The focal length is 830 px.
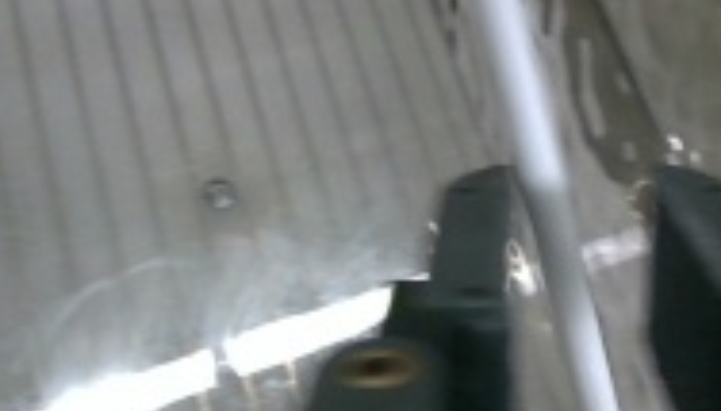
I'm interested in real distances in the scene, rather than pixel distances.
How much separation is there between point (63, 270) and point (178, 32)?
69mm

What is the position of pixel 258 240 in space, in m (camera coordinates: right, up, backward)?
(-0.024, -0.008, -0.212)

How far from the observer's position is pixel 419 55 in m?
0.240

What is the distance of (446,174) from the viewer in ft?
0.745

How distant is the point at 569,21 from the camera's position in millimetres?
179

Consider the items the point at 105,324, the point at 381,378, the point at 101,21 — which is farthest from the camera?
the point at 101,21

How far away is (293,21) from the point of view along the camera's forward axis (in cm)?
23.7

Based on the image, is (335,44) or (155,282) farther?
(335,44)

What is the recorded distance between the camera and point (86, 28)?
226 mm

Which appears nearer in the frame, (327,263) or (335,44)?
(327,263)

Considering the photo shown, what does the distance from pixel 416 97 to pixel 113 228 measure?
0.085 meters

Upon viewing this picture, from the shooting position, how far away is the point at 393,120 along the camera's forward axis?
0.231 m

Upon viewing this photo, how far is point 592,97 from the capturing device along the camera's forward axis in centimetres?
17.7

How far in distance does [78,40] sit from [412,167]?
90 millimetres

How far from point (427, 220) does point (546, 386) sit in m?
0.053

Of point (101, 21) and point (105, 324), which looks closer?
point (105, 324)

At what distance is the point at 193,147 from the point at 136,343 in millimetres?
50

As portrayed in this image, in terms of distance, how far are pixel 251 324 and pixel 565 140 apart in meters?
0.086

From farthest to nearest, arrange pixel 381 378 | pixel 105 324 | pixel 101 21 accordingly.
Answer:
pixel 101 21 → pixel 105 324 → pixel 381 378

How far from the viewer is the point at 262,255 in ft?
0.692

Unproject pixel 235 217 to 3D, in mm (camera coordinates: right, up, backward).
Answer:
(-29, -3, -213)

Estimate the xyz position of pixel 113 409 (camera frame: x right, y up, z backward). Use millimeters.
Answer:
(-52, -44, -193)

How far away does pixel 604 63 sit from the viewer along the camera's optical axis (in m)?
0.170
